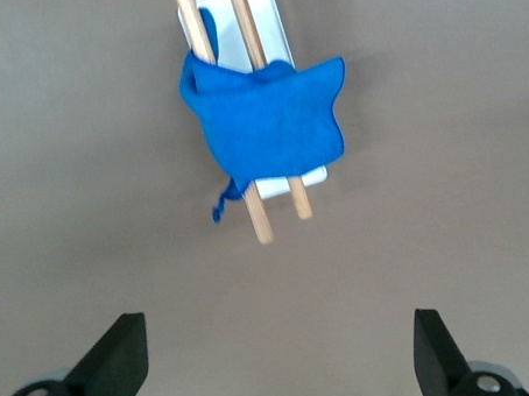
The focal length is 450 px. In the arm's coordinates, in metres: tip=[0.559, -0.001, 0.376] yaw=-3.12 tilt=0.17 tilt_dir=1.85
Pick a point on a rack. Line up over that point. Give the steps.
Rack: at (267, 8)
Spot straight below the gripper: (287, 144)
Error right in the image ≈ -0.019 m
Error up in the image ≈ 0.126 m
Image right, in the arm's axes = (cos(yaw), sin(yaw)) = (cos(-3.12), sin(-3.12)) = (-1.000, -0.022)
Image up, in the arm's axes = (-sin(yaw), cos(yaw)) = (0.022, -1.000)
Move = error right * image right + error up * image up = -0.019 * (-1.000, -0.022) + 0.126 * (0.022, -1.000) = (0.022, -0.126) m
New position = tip + move = (0.559, -0.001) + (0.022, -0.126) = (0.581, -0.127) m
Distance to move = sqrt(0.022^2 + (-0.126)^2) = 0.128 m
Lined up before moving (within 0.02 m)? 0.128 >= 0.02, so no
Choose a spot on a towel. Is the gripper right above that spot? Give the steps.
Towel: at (267, 124)
Spot straight below the gripper: (287, 144)
Error right in the image ≈ -0.018 m
Error up in the image ≈ 0.021 m
Image right, in the arm's axes = (cos(yaw), sin(yaw)) = (cos(-3.12), sin(-3.12)) = (-1.000, -0.022)
Image up, in the arm's axes = (-sin(yaw), cos(yaw)) = (0.022, -1.000)
Move = error right * image right + error up * image up = -0.018 * (-1.000, -0.022) + 0.021 * (0.022, -1.000) = (0.018, -0.021) m
New position = tip + move = (0.559, -0.001) + (0.018, -0.021) = (0.577, -0.022) m
Distance to move = sqrt(0.018^2 + (-0.021)^2) = 0.028 m
Lined up (within 0.02 m)? 0.028 >= 0.02, so no
